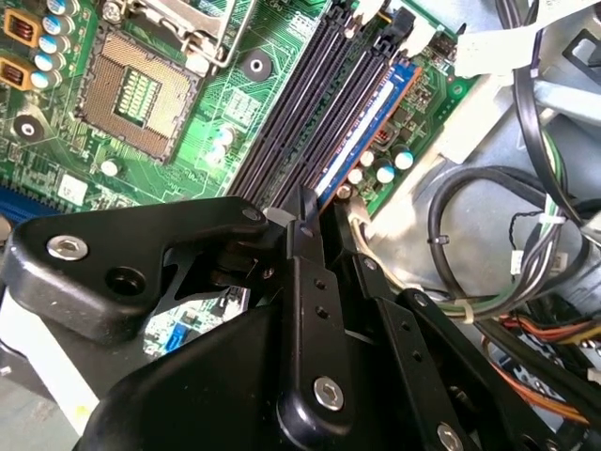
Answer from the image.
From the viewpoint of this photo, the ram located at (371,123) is 132 mm away.
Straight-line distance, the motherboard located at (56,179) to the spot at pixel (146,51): 79 mm.
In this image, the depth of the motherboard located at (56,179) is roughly 176 mm.
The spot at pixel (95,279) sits 65 mm from the camera.
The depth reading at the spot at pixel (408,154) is 159 mm.
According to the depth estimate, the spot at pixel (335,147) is 159 mm from the camera.
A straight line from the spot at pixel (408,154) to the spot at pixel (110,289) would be 131 mm long.
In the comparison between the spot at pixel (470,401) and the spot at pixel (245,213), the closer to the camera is the spot at pixel (470,401).
